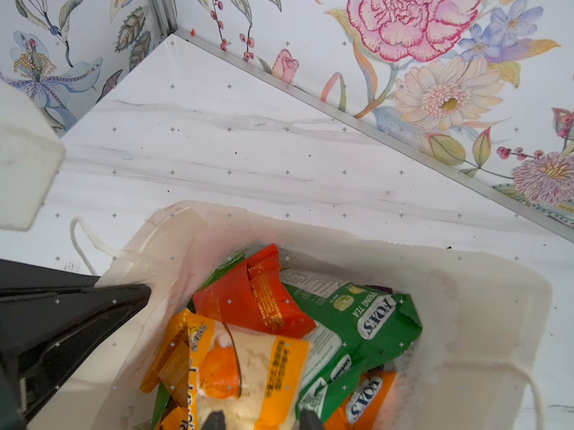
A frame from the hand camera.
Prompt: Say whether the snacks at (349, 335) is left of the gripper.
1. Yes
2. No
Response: 2. No

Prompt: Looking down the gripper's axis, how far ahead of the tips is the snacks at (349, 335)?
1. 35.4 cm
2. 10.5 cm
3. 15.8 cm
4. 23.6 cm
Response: 2. 10.5 cm

